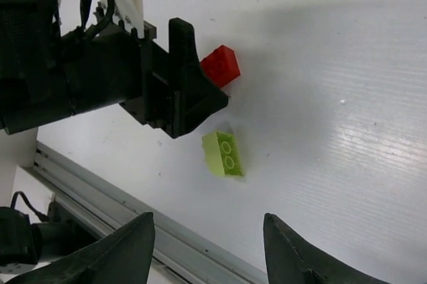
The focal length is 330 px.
Q: How far ahead of the fingertips, in the direction they point, is the yellow-green lego near (223, 155)?
1. 15 cm
2. 8 cm
3. 4 cm
A: 1
